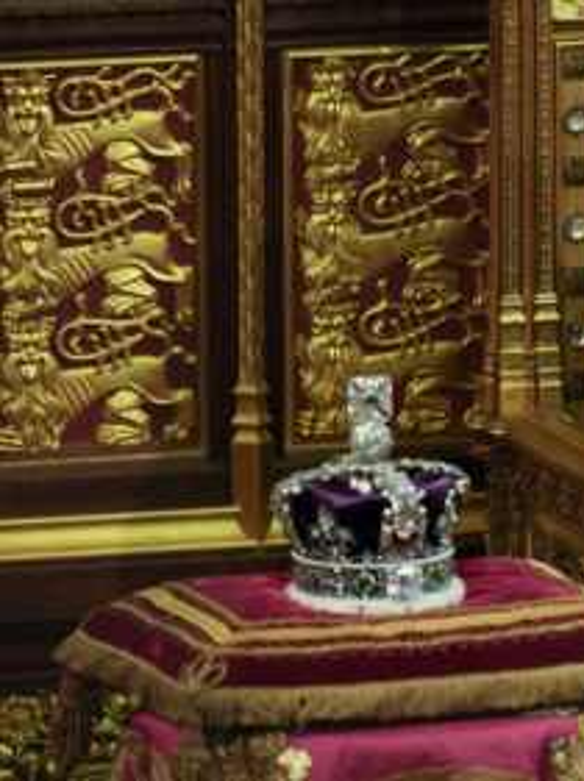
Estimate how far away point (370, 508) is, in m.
13.384
